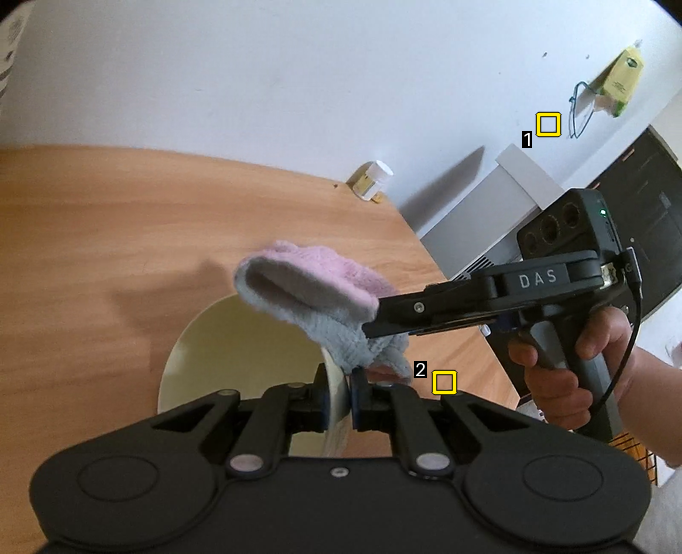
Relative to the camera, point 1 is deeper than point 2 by 29.7 cm.
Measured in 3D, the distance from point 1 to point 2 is 81.1 cm.
